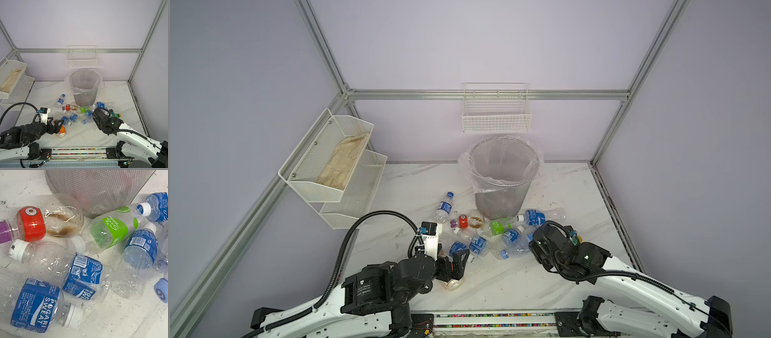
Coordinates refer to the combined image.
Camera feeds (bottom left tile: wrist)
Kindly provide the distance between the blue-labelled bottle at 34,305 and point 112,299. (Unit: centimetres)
15.0
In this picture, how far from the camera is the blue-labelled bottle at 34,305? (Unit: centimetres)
29.4
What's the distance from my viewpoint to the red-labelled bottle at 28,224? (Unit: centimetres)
35.5
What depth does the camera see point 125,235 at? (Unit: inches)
15.5
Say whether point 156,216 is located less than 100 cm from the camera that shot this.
yes
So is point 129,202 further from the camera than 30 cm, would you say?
yes
